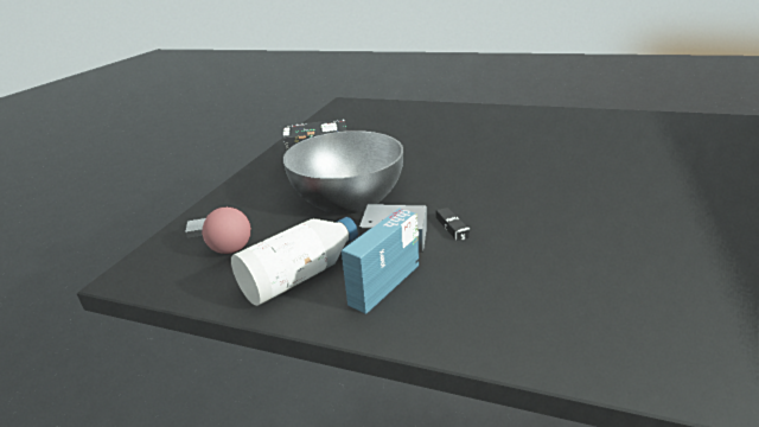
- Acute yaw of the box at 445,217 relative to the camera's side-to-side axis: 71°
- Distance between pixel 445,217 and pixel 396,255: 143 mm
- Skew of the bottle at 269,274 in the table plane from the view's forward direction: 50°
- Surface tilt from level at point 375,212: 0°
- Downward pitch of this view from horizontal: 30°
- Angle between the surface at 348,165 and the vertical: 35°
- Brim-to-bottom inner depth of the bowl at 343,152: 74 mm
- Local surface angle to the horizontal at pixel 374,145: 80°
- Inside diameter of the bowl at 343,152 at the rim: 171 mm
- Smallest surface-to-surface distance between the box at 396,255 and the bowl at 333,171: 98 mm
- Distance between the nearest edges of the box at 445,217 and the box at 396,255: 73 mm
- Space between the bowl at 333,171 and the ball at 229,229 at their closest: 84 mm
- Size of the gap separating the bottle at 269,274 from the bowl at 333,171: 47 mm
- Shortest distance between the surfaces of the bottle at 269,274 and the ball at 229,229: 55 mm
